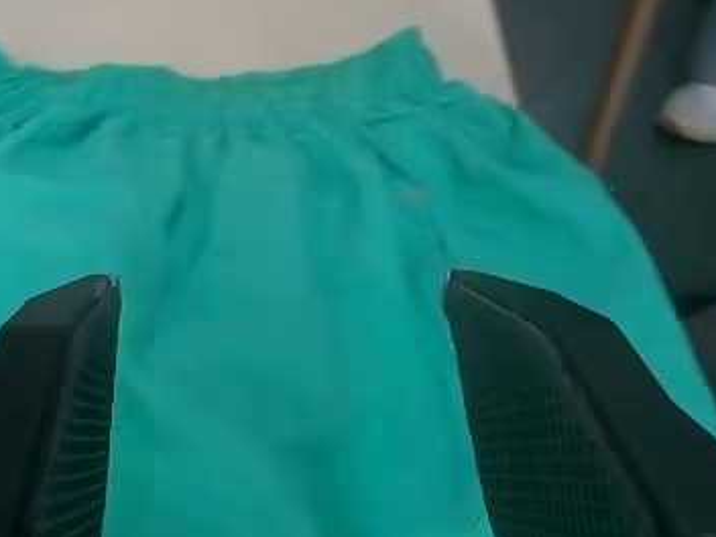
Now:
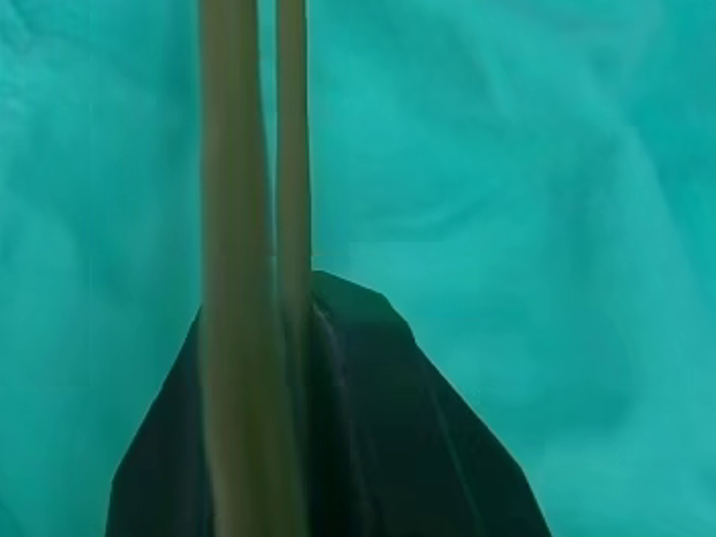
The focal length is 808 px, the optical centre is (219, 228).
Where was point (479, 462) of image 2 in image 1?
on the gripper
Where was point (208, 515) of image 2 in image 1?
on the gripper
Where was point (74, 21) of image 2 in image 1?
out of view
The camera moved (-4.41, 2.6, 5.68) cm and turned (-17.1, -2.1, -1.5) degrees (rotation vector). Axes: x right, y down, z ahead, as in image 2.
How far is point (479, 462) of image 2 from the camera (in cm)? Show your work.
Same point in image 1: it moves with the camera, so can't triangulate
Depth ≈ 6.6 cm
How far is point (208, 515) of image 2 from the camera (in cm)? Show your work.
Same point in image 1: it moves with the camera, so can't triangulate
Depth ≈ 6.3 cm
